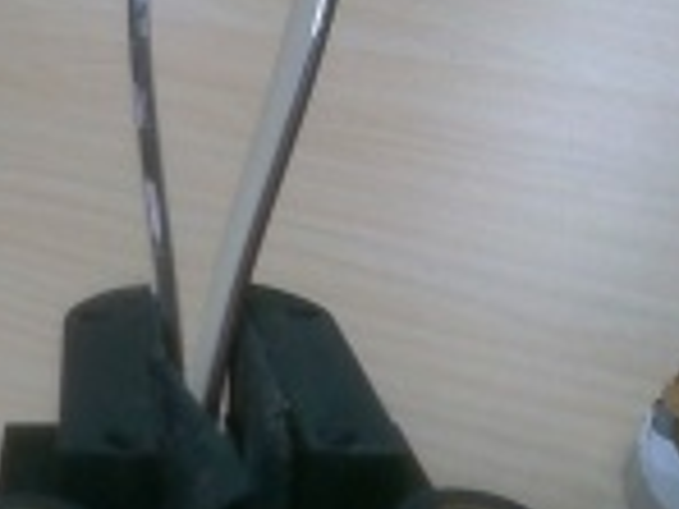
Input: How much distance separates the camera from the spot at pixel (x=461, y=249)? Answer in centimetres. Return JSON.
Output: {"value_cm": 34.6}
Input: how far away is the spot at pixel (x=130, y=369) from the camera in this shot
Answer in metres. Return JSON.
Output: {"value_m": 0.084}
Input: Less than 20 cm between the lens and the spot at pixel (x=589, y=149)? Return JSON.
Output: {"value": false}
